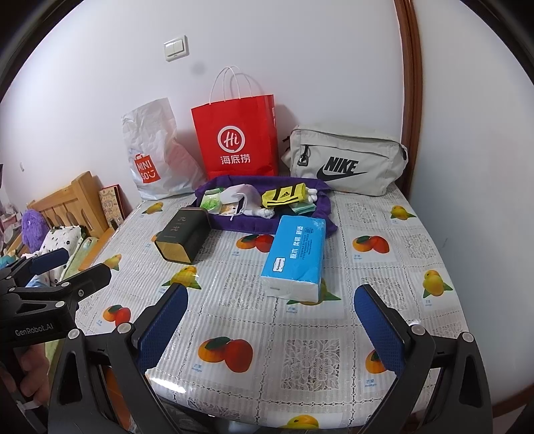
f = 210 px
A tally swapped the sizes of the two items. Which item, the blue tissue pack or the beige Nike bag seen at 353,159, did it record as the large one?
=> the blue tissue pack
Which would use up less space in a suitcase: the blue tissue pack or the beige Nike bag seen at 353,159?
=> the blue tissue pack
